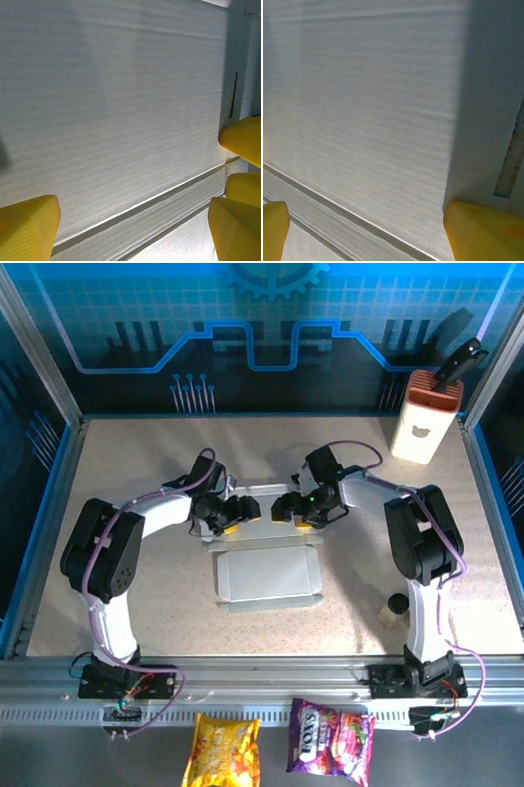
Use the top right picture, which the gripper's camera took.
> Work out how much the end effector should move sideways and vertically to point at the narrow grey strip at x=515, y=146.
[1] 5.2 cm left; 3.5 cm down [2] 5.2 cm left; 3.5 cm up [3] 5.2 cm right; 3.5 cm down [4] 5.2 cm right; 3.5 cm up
[4]
